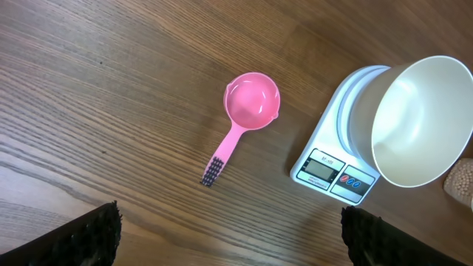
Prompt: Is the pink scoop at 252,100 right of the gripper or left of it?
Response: Right, judging by the image.

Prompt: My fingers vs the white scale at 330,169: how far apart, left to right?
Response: Roughly 14.8cm to the right.

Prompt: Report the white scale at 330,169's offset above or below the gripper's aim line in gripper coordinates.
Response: It's 14.4cm down in the gripper's frame.

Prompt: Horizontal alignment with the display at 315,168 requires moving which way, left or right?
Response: My answer: right.

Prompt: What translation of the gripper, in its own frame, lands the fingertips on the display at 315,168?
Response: Shift 12.3cm to the right, 14.0cm down and 23.9cm forward.

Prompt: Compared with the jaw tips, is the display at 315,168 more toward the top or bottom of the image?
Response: The display at 315,168 is closer to the top edge than the jaw tips.

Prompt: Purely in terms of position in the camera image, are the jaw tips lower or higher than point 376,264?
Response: The jaw tips are higher in the camera image.

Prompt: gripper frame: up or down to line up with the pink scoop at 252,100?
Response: It's down.

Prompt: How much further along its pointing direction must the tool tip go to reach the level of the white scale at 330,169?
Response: Approximately 24.3cm.

